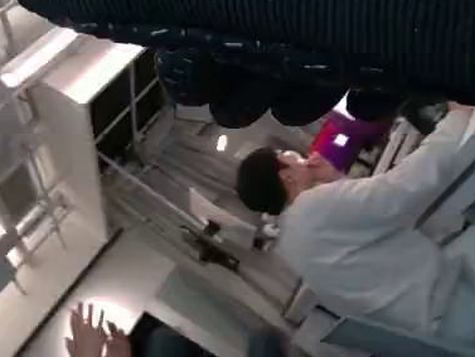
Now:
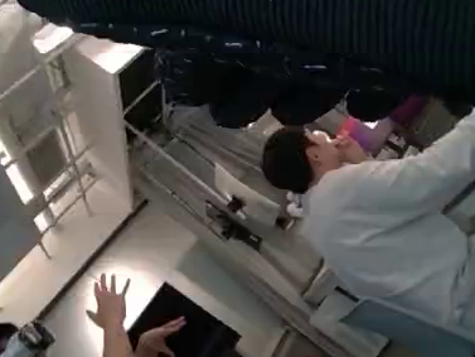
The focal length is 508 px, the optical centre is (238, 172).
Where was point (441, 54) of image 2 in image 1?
on the gripper
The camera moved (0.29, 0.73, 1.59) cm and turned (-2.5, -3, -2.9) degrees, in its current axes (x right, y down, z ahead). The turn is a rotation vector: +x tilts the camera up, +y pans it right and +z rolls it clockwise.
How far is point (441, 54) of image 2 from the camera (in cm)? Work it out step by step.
In image 1: it moves with the camera, so can't triangulate
Estimated depth ≈ 6.6 cm
